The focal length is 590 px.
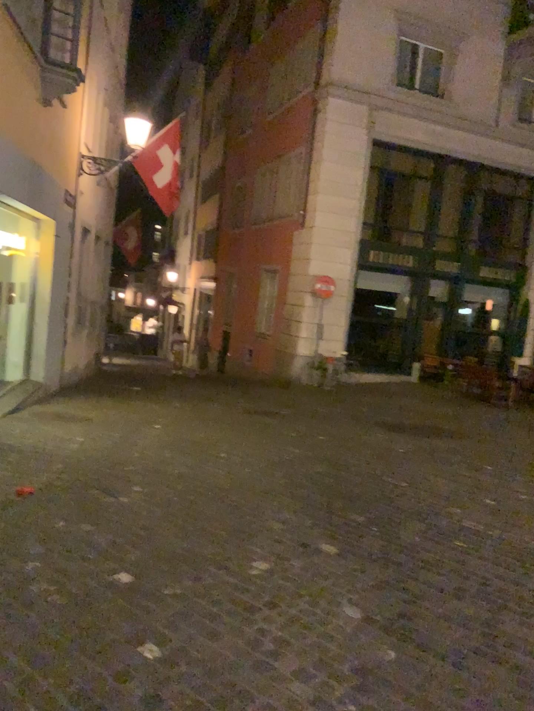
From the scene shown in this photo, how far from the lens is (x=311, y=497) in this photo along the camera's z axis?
4852 millimetres

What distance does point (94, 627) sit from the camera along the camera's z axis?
2641 millimetres

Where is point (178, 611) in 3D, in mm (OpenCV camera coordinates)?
(-422, 1264, 2850)

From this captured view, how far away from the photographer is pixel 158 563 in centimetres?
333

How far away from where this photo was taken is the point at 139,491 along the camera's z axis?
453 centimetres

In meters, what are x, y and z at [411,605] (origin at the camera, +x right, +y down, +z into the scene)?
(0.77, 1.36, 3.14)

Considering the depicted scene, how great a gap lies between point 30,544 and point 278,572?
1.43 meters

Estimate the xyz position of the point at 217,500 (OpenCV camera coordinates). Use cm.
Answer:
(-38, 117, 455)

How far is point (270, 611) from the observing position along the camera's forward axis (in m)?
2.94

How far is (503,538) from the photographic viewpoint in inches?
167

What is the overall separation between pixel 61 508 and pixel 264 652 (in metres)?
2.01

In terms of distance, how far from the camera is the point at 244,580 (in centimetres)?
325

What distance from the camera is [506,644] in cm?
287

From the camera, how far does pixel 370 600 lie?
10.4 feet
